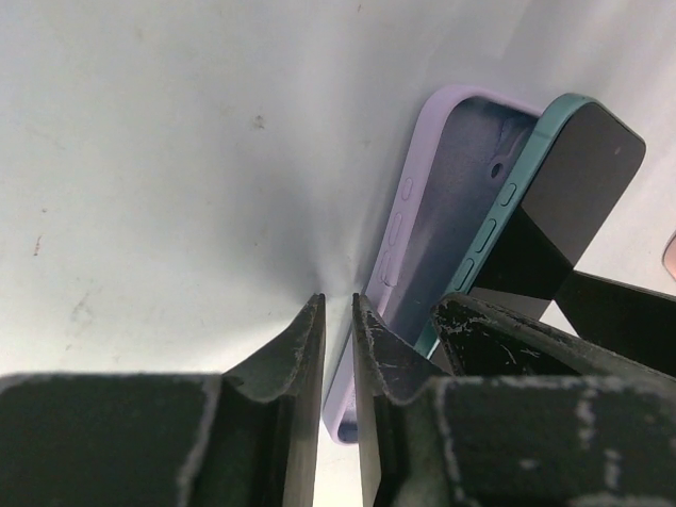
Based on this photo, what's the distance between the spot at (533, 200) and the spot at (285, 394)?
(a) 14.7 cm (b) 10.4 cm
(b) 10.4 cm
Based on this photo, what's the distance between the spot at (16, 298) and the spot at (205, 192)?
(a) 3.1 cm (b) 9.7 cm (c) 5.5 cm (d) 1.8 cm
(c) 5.5 cm
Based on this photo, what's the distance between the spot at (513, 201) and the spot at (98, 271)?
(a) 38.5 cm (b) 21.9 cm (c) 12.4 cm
(c) 12.4 cm
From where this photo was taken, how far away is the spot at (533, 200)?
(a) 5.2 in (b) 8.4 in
(a) 5.2 in
